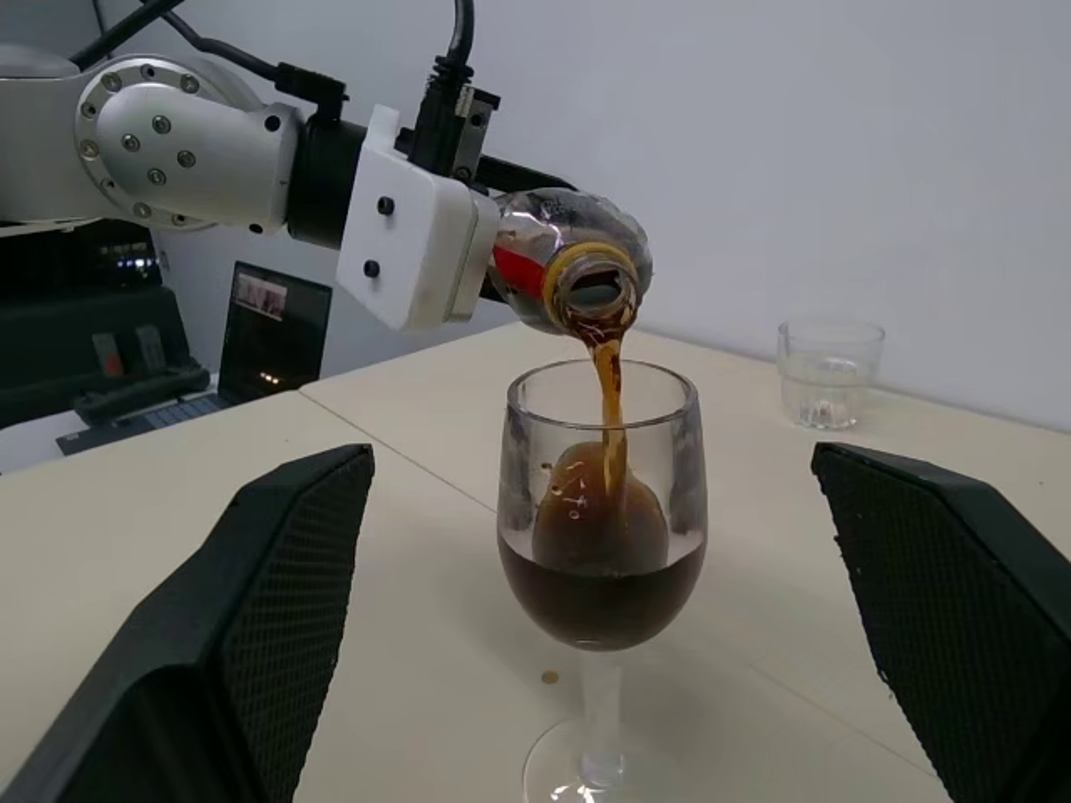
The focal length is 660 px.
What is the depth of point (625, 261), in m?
0.20
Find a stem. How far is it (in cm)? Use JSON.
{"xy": [599, 762], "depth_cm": 26.9}
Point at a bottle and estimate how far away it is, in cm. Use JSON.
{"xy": [571, 260], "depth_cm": 20.2}
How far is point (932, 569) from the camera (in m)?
0.07
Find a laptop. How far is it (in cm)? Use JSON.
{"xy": [276, 313], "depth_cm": 95.2}
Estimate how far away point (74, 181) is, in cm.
21.6
